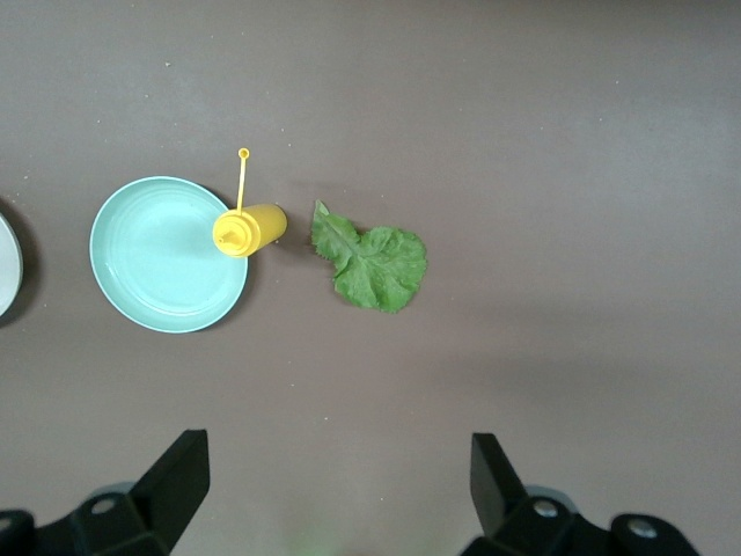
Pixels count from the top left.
Operator: For alignment with the lettuce leaf, how should the TCP move across and up or down in its own frame, in metres?
Robot: 0.021 to the right / 0.025 up
Operator: Say whether the yellow squeeze bottle is less than 0.2 m from the pincer tips. Write 1 for yes and 0 for no.
Robot: 0
Operator: How far forward until the jaws are level with the lettuce leaf, in metres?
Robot: 0.419
